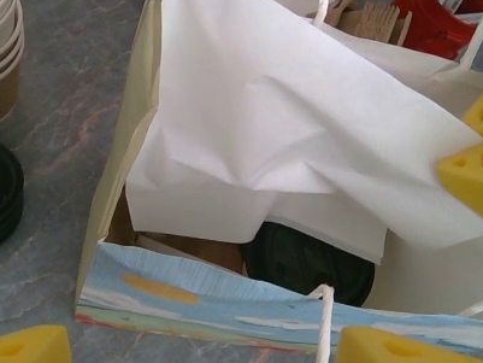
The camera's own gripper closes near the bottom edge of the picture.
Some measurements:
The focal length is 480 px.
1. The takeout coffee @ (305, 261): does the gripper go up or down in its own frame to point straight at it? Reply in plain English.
Go down.
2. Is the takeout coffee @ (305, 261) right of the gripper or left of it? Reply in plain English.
The answer is right.
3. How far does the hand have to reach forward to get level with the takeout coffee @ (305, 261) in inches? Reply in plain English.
The takeout coffee @ (305, 261) is 7 in ahead.
